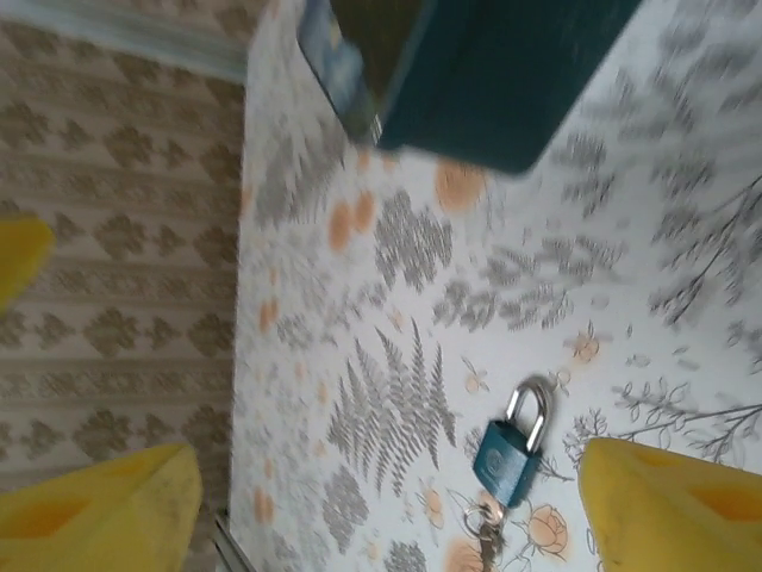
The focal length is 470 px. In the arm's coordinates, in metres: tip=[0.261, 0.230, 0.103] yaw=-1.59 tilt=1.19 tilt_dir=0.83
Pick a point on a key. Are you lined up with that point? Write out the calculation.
Key: pixel (483, 524)
Going straight down, the gripper lands at: (667, 434)
Gap right in the picture ≈ -0.086 m
Gap up in the picture ≈ -0.043 m
Picture right, in the arm's axes = (cos(yaw), sin(yaw)) = (cos(-1.59), sin(-1.59)) = (-0.019, -1.000)
Picture up, in the arm's axes = (-sin(yaw), cos(yaw)) = (1.000, -0.019)
Move = gap right × picture right + gap up × picture up = -0.086 × (-0.019, -1.000) + (-0.043) × (1.000, -0.019) = (-0.041, 0.087) m
Target = tip + move = (0.261, 0.230) + (-0.041, 0.087) = (0.220, 0.317) m
Distance to move = √((-0.041)² + 0.087²) = 0.096 m
Lined up (within 0.02 m)? 0.096 ≥ 0.02, so no
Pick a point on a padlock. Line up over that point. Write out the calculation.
Padlock: pixel (512, 447)
Going straight down, the gripper lands at: (667, 434)
Gap right in the picture ≈ -0.055 m
Gap up in the picture ≈ -0.007 m
Picture right, in the arm's axes = (cos(yaw), sin(yaw)) = (cos(-1.59), sin(-1.59)) = (-0.019, -1.000)
Picture up, in the arm's axes = (-sin(yaw), cos(yaw)) = (1.000, -0.019)
Move = gap right × picture right + gap up × picture up = -0.055 × (-0.019, -1.000) + (-0.007) × (1.000, -0.019) = (-0.006, 0.055) m
Target = tip + move = (0.261, 0.230) + (-0.006, 0.055) = (0.255, 0.285) m
Distance to move = √((-0.006)² + 0.055²) = 0.055 m
Lined up already (within 0.02 m)? 0.055 ≥ 0.02, so no
